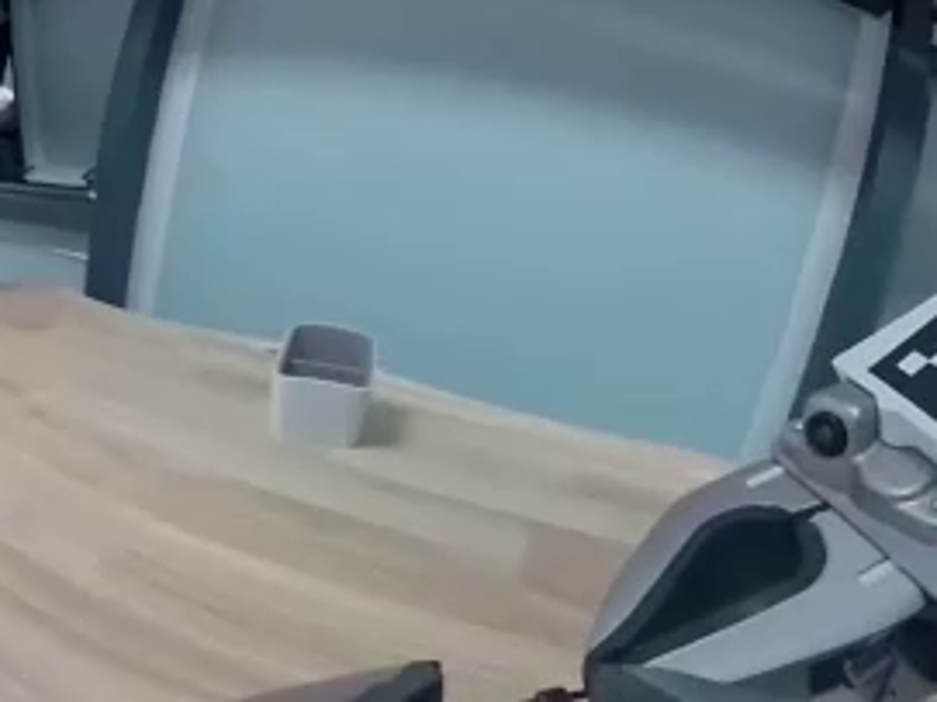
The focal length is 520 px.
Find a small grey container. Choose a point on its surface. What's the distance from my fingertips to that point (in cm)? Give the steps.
Where the fingertips would meet: pixel (544, 657), depth ~ 11.0 cm
Small grey container: pixel (326, 382), depth ~ 45.6 cm
Ahead = object depth - fingertip depth = 45.6 - 11.0 = 34.6 cm
Right of the fingertips ~ -17.2 cm
Down from the fingertips ~ -8.5 cm
Distance = sqrt(ahead**2 + right**2 + down**2) = sqrt(34.6**2 + (-17.2)**2 + (-8.5)**2) = 39.6 cm
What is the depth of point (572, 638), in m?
0.294
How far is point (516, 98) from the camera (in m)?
1.028
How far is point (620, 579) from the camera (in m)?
0.189
